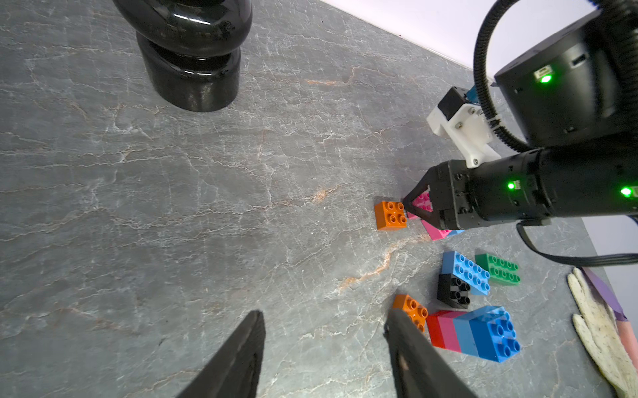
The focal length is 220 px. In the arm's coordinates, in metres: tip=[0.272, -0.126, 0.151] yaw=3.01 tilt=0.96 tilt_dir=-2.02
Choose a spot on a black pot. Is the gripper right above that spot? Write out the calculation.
Black pot: pixel (191, 33)
Spot straight below the gripper: (262, 312)
Error right in the image ~ -0.092 m
Error up in the image ~ 0.189 m
Image right, in the arm's axes = (cos(yaw), sin(yaw)) = (cos(3.01), sin(3.01)) = (-0.991, 0.131)
Image up, in the arm's axes = (-sin(yaw), cos(yaw)) = (-0.131, -0.991)
Move = error right * image right + error up * image up = -0.092 * (-0.991, 0.131) + 0.189 * (-0.131, -0.991) = (0.066, -0.199) m
New position = tip + move = (0.272, -0.126) + (0.066, -0.199) = (0.338, -0.325) m
Distance to move = sqrt(0.066**2 + (-0.199)**2) = 0.210 m
Lined up (within 0.02 m)? 0.210 >= 0.02, so no
